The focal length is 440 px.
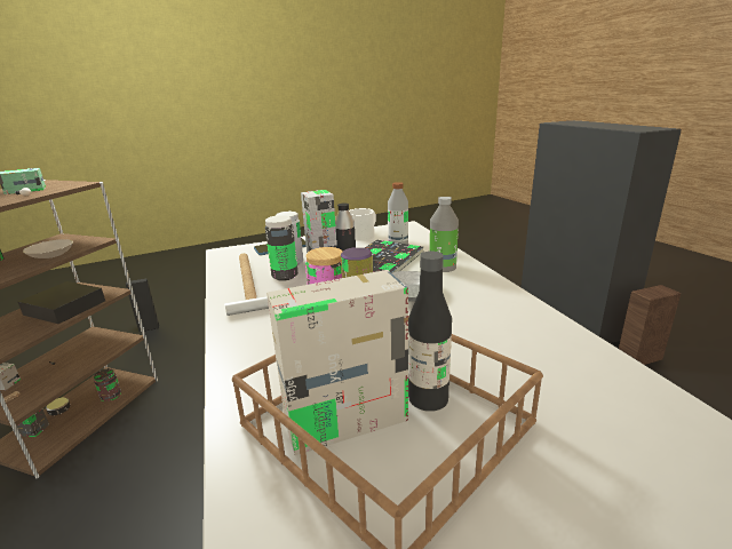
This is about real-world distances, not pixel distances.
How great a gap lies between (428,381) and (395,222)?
2.306 ft

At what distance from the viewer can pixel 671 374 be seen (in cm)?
201.6

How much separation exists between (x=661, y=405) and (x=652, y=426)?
0.177ft

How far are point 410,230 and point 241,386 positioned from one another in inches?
37.09

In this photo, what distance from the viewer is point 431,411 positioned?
63.4 centimetres

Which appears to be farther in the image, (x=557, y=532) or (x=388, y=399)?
(x=388, y=399)

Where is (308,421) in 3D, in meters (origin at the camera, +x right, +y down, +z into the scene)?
(-0.073, 0.186, 0.554)

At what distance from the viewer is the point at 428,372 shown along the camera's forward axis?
1.991 feet

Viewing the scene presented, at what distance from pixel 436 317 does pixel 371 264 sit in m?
0.34

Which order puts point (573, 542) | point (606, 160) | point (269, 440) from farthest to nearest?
point (606, 160), point (269, 440), point (573, 542)

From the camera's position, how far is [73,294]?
175.5cm

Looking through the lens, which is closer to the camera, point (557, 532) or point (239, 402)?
point (557, 532)

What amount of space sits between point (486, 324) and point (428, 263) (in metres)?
0.35

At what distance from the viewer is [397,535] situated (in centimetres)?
40.2

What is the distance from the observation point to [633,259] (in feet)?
6.84

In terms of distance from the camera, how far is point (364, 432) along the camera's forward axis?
595 mm

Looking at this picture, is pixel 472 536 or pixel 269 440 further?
pixel 269 440

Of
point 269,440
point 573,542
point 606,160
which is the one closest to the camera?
point 573,542

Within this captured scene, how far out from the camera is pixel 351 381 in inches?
21.86

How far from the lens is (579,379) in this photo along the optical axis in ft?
2.26

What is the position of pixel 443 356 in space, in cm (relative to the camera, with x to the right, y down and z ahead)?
(10.6, 11.2, 60.1)

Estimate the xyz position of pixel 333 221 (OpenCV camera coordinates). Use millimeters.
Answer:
(-83, -135, 1110)

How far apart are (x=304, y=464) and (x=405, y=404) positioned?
163mm
